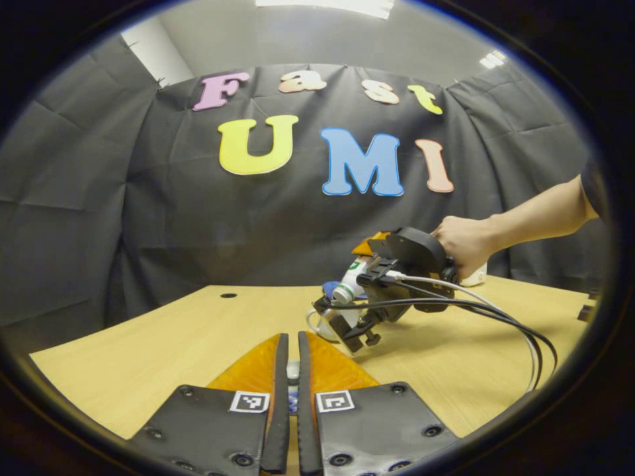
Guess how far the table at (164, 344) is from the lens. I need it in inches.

11 inches.

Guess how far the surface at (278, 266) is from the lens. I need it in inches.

33 inches.

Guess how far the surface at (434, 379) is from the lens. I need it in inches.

8 inches.

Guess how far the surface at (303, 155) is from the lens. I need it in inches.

31 inches.

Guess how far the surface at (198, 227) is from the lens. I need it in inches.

31 inches.

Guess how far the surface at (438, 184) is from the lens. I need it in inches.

34 inches.

